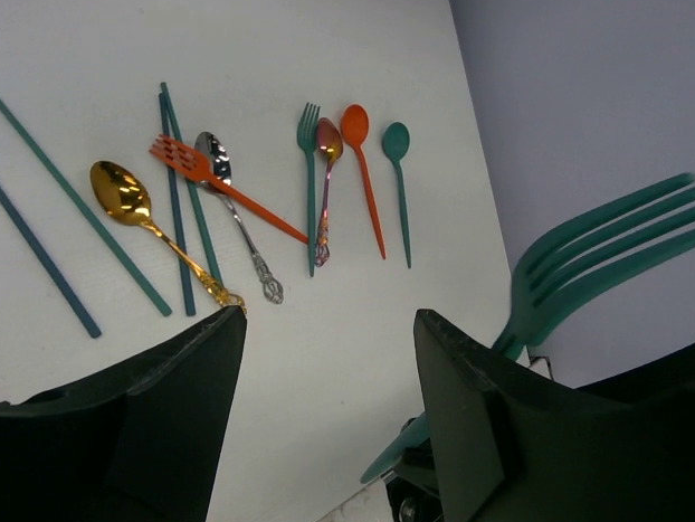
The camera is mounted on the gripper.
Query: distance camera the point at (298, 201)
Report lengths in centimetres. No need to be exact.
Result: 44 cm
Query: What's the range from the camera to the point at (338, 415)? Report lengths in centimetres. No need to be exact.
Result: 43 cm
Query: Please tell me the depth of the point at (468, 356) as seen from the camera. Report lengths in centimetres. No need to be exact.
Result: 10 cm
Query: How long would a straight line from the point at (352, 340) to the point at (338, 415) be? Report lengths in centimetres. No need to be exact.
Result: 8 cm
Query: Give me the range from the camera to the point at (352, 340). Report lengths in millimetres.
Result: 460 mm
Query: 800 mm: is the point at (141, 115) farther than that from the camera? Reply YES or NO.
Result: NO
